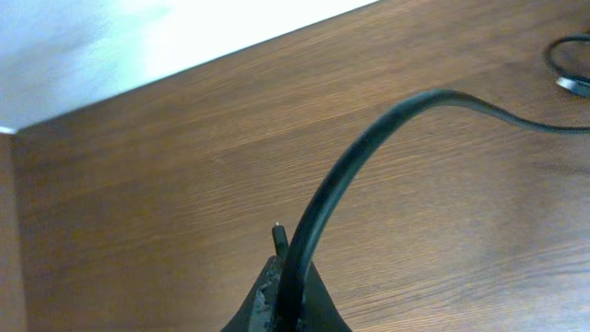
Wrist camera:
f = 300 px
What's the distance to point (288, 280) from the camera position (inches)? 2.8 inches
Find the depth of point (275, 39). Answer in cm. 46.3 centimetres
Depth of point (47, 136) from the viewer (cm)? 53.0 centimetres
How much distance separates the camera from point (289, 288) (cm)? 7.0 centimetres
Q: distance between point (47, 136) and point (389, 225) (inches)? 23.6 inches
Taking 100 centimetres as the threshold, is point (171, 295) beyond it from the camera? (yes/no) No
